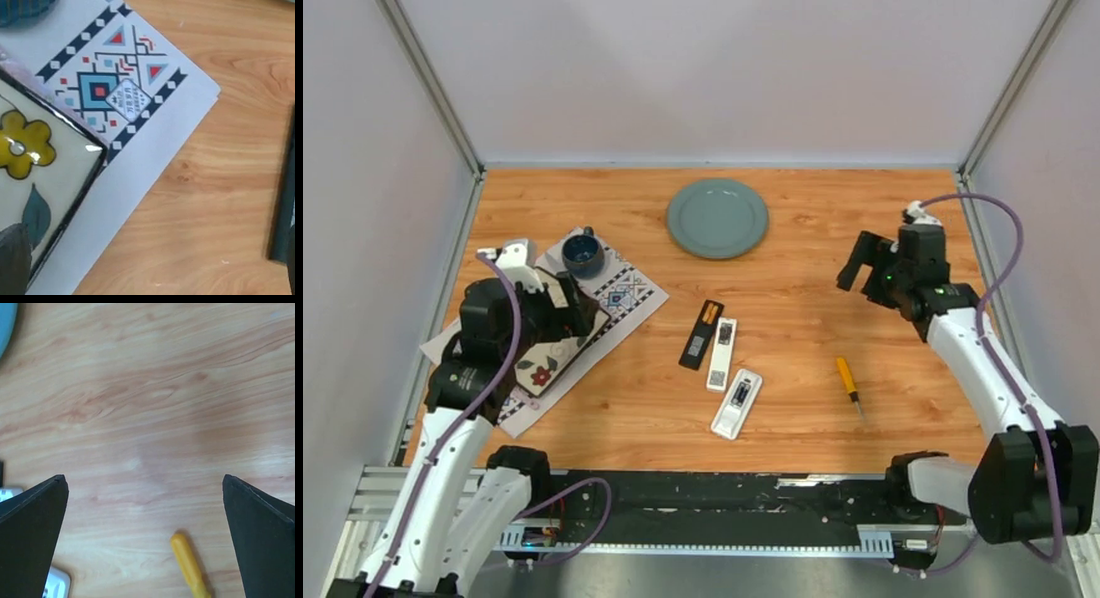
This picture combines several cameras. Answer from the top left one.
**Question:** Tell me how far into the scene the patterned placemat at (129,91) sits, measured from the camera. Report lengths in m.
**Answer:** 0.373 metres

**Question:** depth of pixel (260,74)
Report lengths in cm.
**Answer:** 41.8 centimetres

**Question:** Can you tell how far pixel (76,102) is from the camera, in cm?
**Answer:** 35.7 centimetres

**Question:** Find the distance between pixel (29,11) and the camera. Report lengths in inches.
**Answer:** 12.9 inches

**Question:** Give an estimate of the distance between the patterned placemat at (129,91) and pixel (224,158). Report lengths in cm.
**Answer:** 9.9 centimetres

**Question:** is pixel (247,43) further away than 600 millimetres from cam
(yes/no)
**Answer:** No

